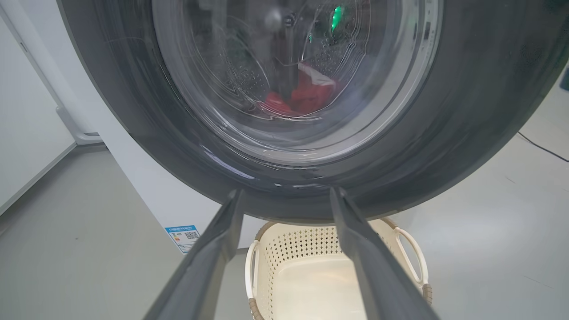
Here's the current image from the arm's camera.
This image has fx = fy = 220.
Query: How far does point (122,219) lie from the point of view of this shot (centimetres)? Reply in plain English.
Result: Point (122,219) appears at a camera distance of 49.8 cm.
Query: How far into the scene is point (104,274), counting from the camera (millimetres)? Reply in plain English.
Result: The distance between the lens and point (104,274) is 406 mm.
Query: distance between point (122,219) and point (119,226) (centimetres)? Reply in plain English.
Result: Straight-line distance, point (122,219) to point (119,226): 1.7 cm.
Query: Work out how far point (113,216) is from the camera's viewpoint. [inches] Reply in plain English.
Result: Point (113,216) has a depth from the camera of 19.7 in.
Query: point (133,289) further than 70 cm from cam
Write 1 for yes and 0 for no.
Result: 0
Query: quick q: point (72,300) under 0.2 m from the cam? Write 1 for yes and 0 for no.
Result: 0
